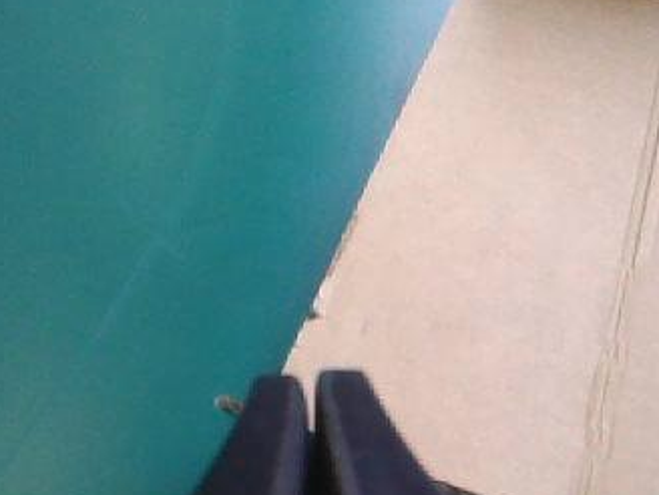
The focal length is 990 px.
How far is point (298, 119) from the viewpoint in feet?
1.501

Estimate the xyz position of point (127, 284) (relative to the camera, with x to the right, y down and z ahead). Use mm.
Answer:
(-78, 14, 383)

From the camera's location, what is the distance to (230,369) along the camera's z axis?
1.155 ft

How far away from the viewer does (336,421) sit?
0.104 meters

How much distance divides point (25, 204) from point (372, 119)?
0.522ft

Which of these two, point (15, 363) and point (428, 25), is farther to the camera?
point (428, 25)

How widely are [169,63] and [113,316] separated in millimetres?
170

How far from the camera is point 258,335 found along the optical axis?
14.30 inches

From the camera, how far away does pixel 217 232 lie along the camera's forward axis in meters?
0.402

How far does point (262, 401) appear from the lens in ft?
0.356

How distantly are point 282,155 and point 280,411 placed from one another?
13.33 inches

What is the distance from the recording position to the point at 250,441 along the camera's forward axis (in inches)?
3.88

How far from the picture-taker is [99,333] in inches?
14.37

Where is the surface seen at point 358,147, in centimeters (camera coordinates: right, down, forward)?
(1.3, -4.4, 44.1)

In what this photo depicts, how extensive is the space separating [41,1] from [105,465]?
311 mm

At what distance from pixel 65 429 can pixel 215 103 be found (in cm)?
18.8

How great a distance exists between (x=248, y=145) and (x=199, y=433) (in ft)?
0.505

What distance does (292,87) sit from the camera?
0.476 meters

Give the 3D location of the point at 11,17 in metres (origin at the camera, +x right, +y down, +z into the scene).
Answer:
(-0.172, -0.125, 0.528)
